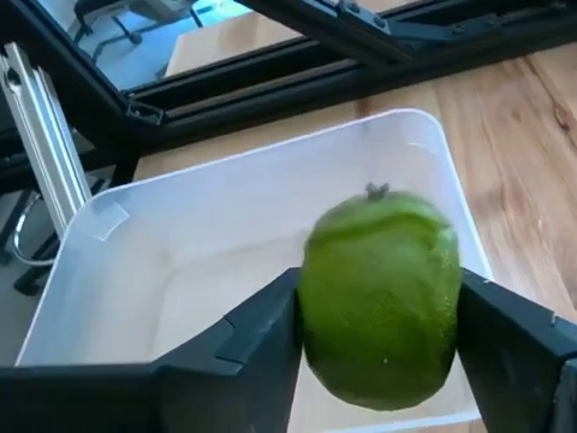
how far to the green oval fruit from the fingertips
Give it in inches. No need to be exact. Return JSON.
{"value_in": 1}

